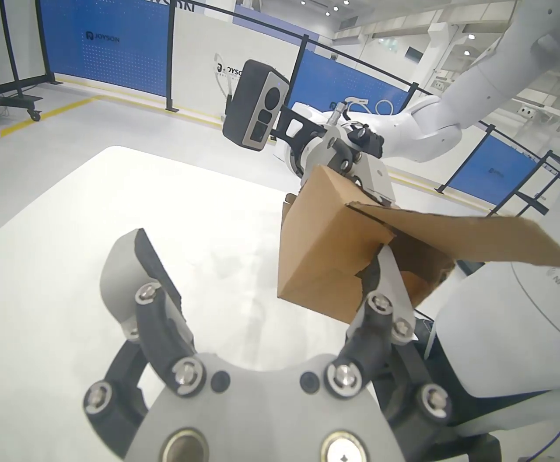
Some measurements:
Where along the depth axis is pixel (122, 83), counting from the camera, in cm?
244.9 cm
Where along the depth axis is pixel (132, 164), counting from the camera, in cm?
51.0 cm
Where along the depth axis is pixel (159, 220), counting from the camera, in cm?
40.9 cm
